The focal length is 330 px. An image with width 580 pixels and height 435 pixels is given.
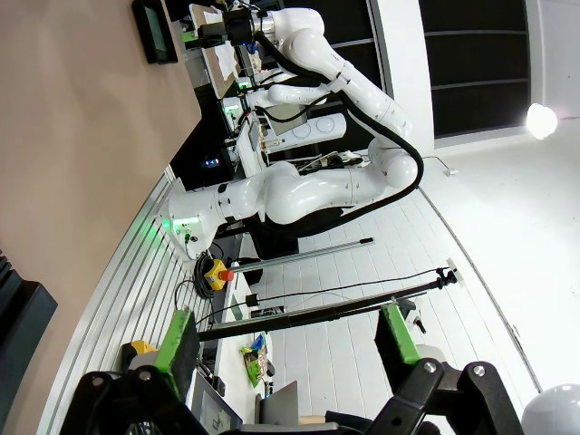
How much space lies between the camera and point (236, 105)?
1.876 meters

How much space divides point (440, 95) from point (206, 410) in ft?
16.908

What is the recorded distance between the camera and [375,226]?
369.2cm

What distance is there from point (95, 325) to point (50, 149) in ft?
1.139

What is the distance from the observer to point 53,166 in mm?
320

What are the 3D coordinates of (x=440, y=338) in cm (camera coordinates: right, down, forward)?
(119.1, 90.9, 227.7)

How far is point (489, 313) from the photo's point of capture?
2.309m

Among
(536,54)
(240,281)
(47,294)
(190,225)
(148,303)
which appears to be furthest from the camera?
(536,54)

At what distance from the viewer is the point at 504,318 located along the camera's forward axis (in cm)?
220.6

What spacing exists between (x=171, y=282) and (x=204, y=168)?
2035 millimetres

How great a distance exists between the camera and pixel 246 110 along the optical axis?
1862mm

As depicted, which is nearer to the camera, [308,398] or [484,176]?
[308,398]

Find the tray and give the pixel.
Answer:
[156, 31]

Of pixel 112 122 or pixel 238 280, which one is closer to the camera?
pixel 112 122

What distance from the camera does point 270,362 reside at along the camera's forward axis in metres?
1.349

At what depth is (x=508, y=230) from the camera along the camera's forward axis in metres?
2.987

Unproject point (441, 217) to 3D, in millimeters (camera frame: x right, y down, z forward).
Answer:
(1713, -53, 3413)

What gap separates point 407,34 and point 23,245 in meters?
4.719
